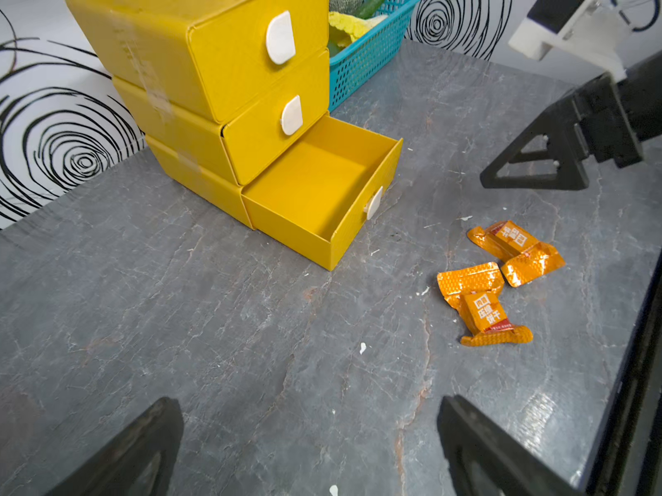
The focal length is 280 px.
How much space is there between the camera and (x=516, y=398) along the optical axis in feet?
0.893

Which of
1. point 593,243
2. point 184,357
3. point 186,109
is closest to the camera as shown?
point 186,109

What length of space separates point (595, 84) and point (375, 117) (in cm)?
33.8

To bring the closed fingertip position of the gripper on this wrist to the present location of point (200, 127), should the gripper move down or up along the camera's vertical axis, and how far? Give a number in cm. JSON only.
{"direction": "up", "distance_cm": 16.5}

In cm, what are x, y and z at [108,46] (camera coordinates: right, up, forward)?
(-23.0, 19.6, 26.9)

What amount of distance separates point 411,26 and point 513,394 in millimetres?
811

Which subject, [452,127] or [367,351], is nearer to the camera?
[367,351]

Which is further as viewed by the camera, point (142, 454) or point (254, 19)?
point (254, 19)

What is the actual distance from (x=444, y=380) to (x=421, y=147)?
339 mm

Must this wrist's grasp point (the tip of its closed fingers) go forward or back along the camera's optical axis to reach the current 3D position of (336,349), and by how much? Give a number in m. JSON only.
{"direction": "forward", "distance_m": 0.200}

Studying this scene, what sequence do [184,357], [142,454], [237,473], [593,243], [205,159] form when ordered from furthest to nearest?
[593,243] > [205,159] > [184,357] > [237,473] > [142,454]

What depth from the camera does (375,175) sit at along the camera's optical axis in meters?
0.340

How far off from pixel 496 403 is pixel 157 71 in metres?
0.429

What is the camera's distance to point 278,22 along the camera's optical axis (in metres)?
0.254

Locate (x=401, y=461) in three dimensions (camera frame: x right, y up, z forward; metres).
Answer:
(0.059, -0.173, 0.243)

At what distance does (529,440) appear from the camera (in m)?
0.254

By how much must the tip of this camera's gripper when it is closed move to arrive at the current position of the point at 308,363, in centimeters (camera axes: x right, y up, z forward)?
(-1.7, -6.1, 19.2)

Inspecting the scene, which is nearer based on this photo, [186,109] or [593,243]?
[186,109]

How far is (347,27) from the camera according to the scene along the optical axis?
0.499m

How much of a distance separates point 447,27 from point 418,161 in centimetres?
45.8

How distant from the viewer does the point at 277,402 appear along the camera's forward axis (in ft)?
0.875

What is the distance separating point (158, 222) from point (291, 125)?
24.1 cm

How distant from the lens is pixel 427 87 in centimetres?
57.6

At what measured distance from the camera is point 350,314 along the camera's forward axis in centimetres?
31.6

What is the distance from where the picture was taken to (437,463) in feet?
0.799

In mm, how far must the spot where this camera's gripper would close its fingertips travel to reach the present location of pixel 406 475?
205

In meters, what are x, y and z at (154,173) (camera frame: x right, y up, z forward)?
(-0.304, 0.120, 0.453)
